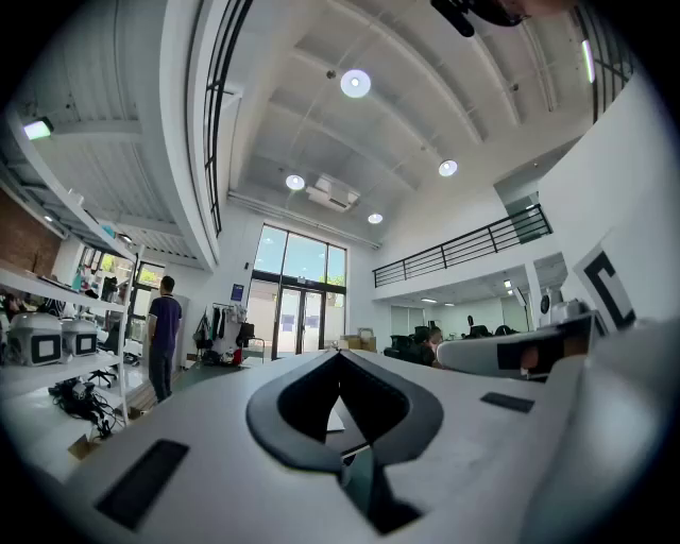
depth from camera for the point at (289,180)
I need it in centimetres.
415.6cm.
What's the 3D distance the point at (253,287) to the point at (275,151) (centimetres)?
428.8cm.
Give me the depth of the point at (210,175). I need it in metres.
2.270m.
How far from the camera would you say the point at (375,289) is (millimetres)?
6709mm.
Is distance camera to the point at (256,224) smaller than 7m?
Yes.
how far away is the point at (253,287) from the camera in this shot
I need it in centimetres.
460.1cm.
